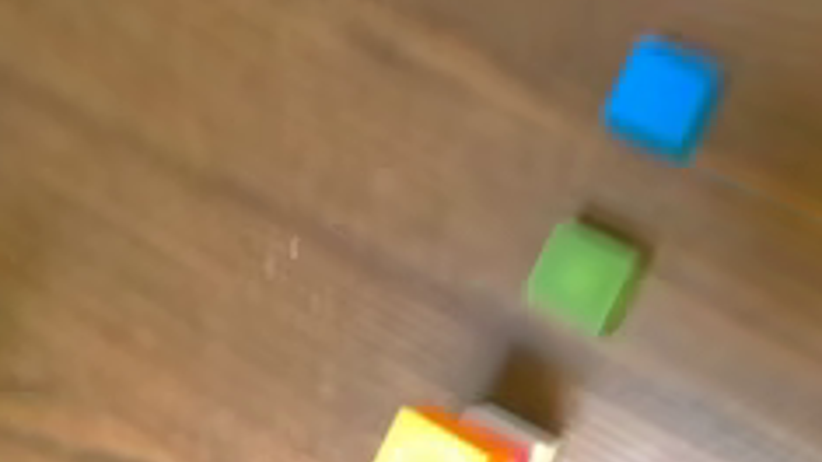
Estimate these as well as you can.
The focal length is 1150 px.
Operator: Is the blue cube's width bigger than 20 mm?
Robot: Yes
Operator: The blue cube — depth?
Robot: Somewhere near 354 mm.
